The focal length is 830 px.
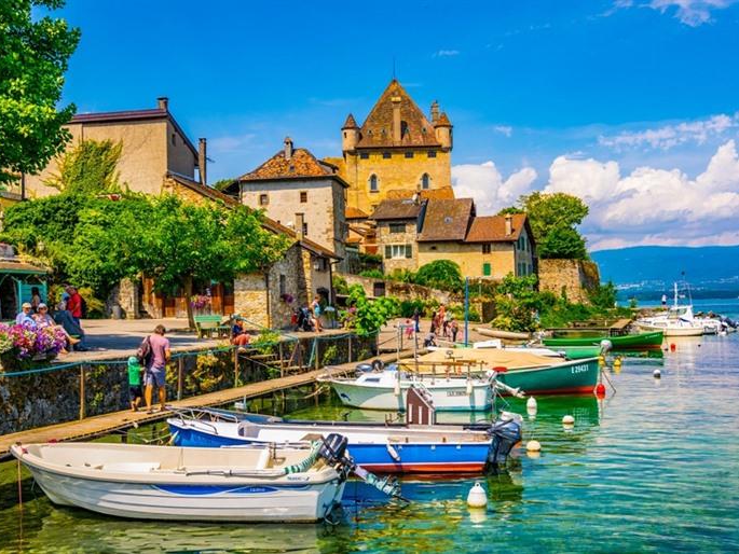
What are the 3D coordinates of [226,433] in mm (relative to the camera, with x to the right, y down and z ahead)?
(-3254, 3561, 18877)

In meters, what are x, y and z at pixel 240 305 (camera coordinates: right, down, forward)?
(-6.50, 1.44, 41.79)

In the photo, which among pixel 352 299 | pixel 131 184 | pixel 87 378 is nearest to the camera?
pixel 87 378

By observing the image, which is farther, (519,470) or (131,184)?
(131,184)

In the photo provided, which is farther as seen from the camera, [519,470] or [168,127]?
[168,127]

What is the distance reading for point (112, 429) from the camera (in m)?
18.7

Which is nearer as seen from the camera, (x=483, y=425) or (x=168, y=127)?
(x=483, y=425)

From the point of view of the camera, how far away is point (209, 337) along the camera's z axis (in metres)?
33.8

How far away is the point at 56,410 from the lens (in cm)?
1993

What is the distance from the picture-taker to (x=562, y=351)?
3940 cm

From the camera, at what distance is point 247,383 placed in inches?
1151

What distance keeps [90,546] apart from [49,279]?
32.8 metres

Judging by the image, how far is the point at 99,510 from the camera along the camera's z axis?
15.3m

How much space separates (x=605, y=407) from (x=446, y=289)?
3754 centimetres

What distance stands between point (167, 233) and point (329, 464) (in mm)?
20872

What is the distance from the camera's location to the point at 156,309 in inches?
1811

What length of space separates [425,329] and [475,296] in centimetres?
1222

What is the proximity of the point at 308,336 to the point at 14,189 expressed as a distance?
2741 centimetres

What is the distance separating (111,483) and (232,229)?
2329 cm

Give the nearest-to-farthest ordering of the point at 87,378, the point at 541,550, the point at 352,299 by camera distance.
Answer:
the point at 541,550, the point at 87,378, the point at 352,299

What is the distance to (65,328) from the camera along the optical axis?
26.1 m

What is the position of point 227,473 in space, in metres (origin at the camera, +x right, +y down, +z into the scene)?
(-2.50, 3.46, 14.61)

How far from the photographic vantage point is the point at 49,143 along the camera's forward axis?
23.4 m
